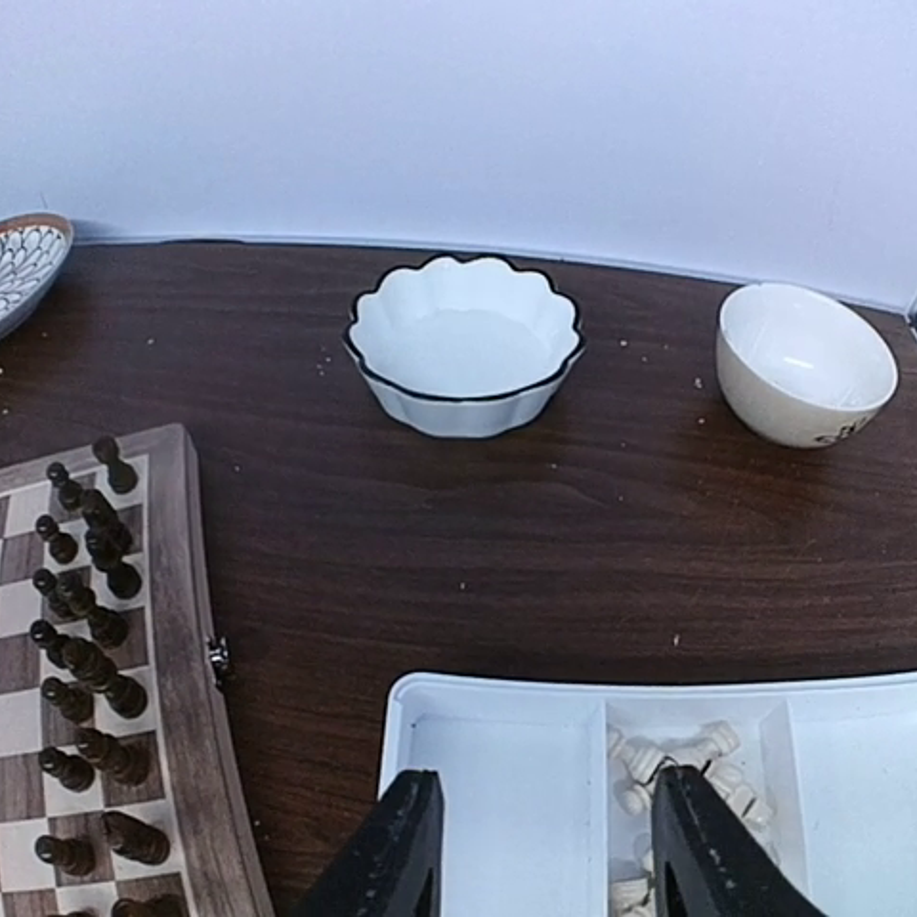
**sideways move needed to align with the plain white bowl near (807,371)?**
17.8 cm to the right

**sideways move needed to align with the white tray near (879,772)?**
16.1 cm to the right

**Tell me the distance between the camera and the white tray.**
25.5 cm

**Ignoring left-right and up-down, how far ahead of the fingers along the gripper's pointing direction is the plain white bowl near (807,371)?**
33.4 cm

**In this camera frame, is the white tray above or below where the gripper is pointing, i.e. should it move up or down?**
down

